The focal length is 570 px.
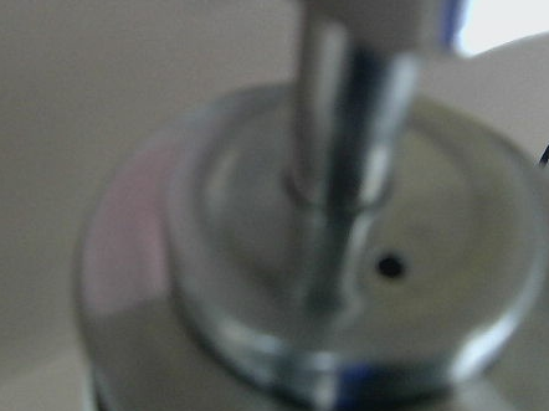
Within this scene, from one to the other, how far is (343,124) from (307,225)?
1.21 inches

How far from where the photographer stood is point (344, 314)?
0.13 metres

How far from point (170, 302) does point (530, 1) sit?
0.10m

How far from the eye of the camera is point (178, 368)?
0.13 m

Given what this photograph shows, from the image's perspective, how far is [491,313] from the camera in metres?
0.13

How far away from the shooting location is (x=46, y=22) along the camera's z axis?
239 millimetres

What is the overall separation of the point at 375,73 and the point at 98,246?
8.7 cm

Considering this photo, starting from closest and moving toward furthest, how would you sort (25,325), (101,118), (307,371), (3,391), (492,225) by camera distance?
(307,371), (492,225), (101,118), (25,325), (3,391)

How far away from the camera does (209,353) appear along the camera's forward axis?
12.8 centimetres

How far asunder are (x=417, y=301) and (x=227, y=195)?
0.05 meters

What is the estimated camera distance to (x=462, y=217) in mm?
147

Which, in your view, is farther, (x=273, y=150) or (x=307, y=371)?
(x=273, y=150)

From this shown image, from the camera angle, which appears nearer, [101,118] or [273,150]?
[273,150]

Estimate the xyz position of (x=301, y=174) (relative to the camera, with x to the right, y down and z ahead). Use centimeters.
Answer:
(0.6, -0.7, 13.5)

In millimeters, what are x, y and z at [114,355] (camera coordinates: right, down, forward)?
(-36, 34, 130)

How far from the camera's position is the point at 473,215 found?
0.15m

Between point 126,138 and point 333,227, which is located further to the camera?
point 126,138

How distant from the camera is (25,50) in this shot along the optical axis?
0.797ft

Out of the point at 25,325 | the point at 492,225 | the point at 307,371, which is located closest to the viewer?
the point at 307,371

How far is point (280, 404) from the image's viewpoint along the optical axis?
4.90 inches

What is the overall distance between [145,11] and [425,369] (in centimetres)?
20.7

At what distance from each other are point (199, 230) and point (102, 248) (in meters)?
0.03

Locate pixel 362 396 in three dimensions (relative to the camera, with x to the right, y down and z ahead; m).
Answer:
(0.018, 0.039, 0.123)
